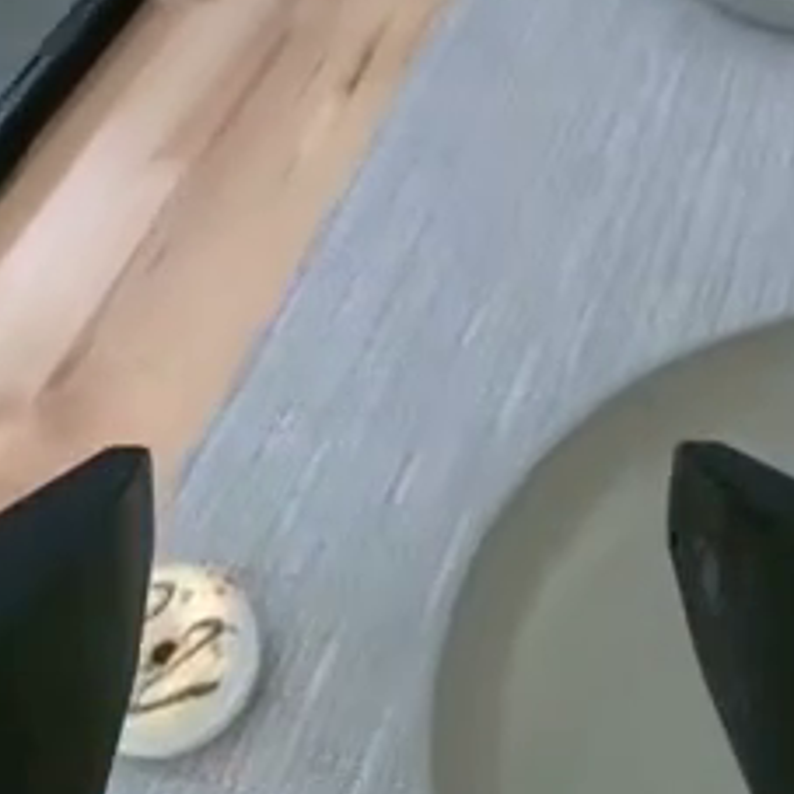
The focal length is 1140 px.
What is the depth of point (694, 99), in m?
0.376
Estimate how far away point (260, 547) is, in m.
0.312
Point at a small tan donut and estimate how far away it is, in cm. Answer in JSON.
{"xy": [183, 655], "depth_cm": 27.5}
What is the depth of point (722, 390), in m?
0.275
